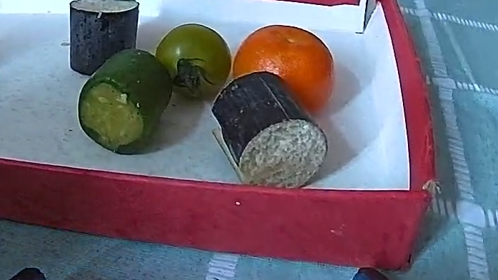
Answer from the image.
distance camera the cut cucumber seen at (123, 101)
About 0.204 metres

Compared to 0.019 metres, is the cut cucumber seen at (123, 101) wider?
Yes

